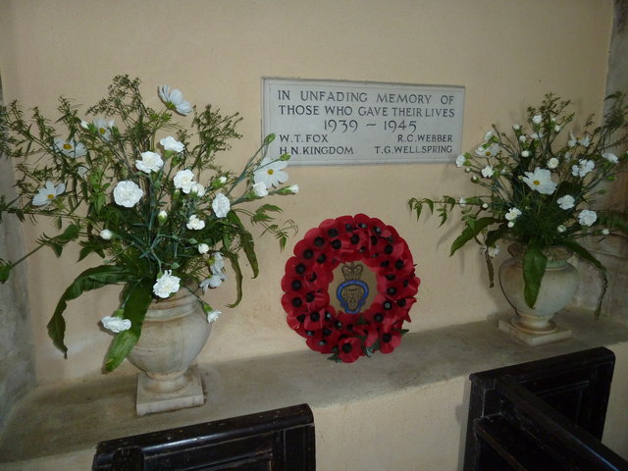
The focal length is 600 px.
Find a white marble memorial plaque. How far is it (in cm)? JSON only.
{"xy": [362, 122], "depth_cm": 177.6}
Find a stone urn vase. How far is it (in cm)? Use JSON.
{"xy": [170, 354], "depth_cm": 148.3}
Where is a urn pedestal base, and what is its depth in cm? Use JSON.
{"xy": [532, 336], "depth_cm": 188.8}
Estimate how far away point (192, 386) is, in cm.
158.9
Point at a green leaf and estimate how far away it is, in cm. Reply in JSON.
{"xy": [77, 290], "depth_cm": 138.2}
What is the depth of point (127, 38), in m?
1.557
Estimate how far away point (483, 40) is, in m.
1.873
